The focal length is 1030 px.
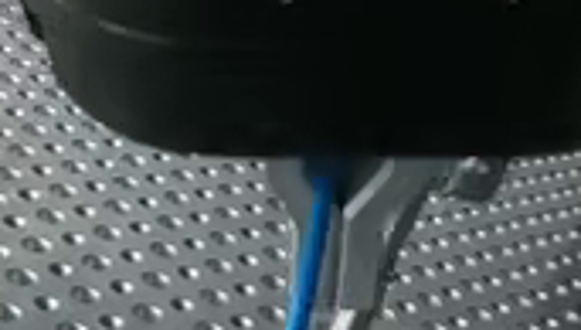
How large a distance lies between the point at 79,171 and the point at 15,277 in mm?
76

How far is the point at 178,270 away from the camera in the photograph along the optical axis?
345mm

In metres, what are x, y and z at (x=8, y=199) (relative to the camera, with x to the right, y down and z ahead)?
(-0.096, 0.012, 0.349)

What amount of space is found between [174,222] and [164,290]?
47 mm

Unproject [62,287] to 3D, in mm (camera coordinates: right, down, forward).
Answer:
(-70, 38, 313)

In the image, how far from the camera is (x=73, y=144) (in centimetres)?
40.3

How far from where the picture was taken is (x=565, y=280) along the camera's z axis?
0.436m

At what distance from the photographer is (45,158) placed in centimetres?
38.2

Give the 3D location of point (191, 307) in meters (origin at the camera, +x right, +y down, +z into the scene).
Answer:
(-0.031, 0.046, 0.326)

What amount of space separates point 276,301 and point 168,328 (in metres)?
0.048

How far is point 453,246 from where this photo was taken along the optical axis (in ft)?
1.409

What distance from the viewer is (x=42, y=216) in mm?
349

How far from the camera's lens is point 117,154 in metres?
0.404

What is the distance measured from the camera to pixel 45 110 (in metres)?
0.421

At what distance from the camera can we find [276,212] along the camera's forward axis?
1.327 feet

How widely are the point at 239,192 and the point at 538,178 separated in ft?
0.637
